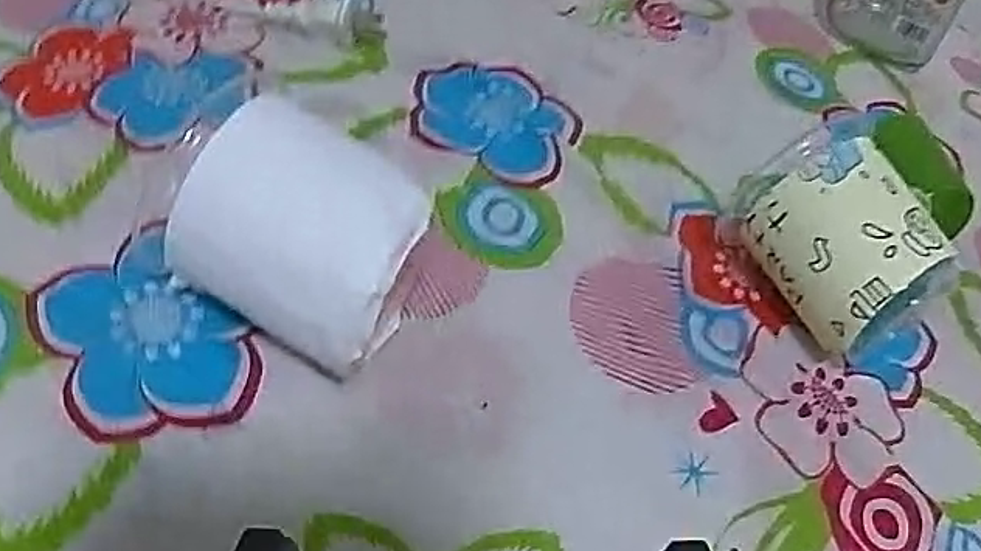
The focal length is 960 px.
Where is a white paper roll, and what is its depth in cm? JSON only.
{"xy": [289, 218], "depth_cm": 27.0}
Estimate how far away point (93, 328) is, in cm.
30.0
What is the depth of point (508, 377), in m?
0.319
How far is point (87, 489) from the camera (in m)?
0.262
